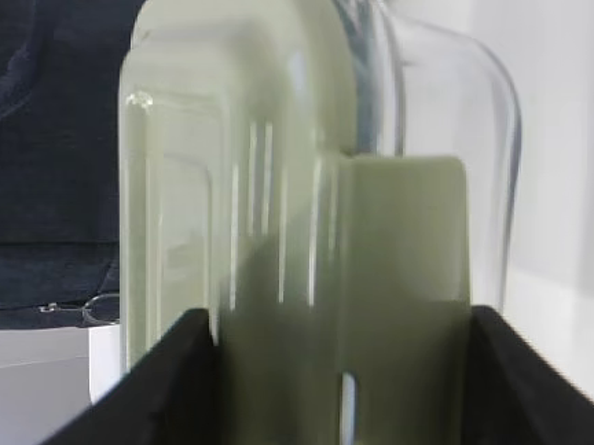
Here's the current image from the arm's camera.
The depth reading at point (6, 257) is 35.1 cm.
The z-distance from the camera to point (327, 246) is 9.2 cm.
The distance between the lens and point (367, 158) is 9.1 cm.
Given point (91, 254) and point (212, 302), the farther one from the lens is point (91, 254).
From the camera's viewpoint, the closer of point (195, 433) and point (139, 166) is point (195, 433).
